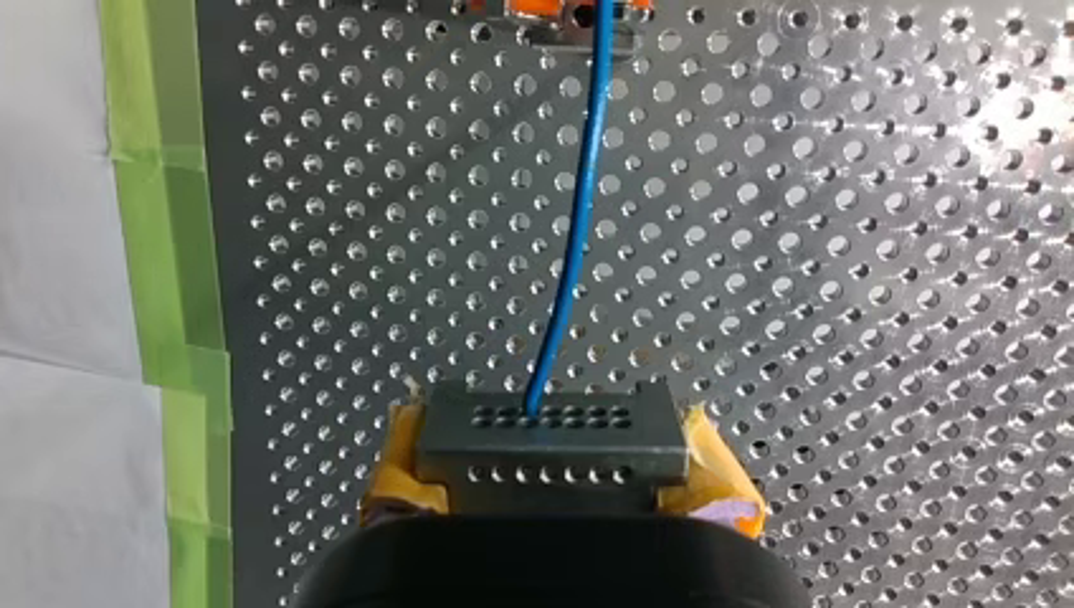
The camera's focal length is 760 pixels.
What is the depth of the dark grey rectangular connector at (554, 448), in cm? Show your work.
Physical size ≈ 4.1 cm
Opposite edges: (419, 448), (685, 448)
Apparent size = 685 - 419 = 266 px
Distance = focal length · physical size / apparent size = 760 · 4.1 / 266 = 11.7 cm
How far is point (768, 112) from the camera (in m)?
0.319
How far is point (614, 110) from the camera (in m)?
0.329
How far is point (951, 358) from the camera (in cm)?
33.7
